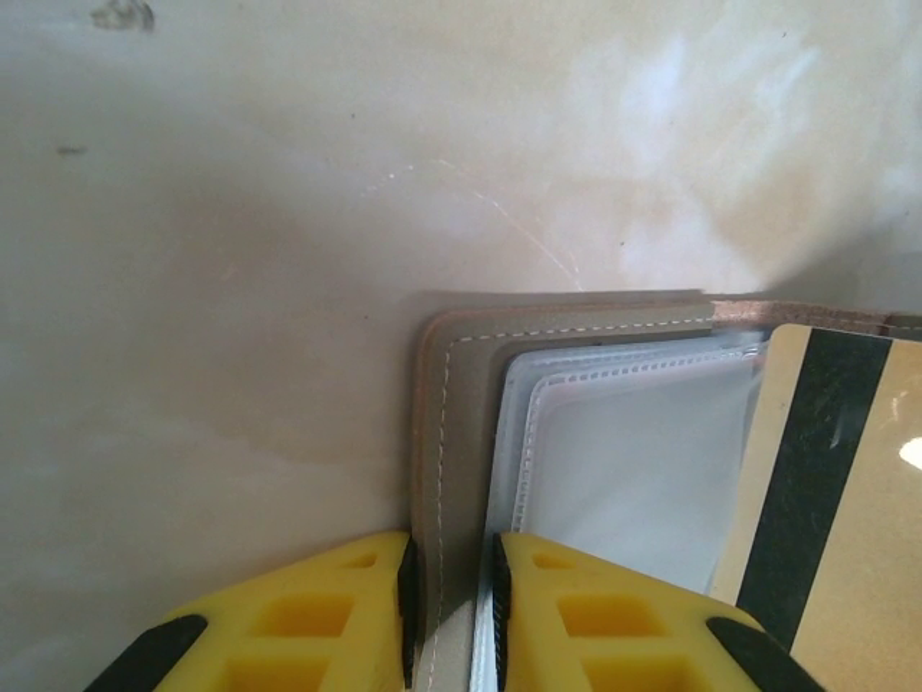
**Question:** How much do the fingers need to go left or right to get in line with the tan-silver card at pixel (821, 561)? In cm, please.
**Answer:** right by 7.1

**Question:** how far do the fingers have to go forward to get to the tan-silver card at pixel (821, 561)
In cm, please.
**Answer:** 1.1

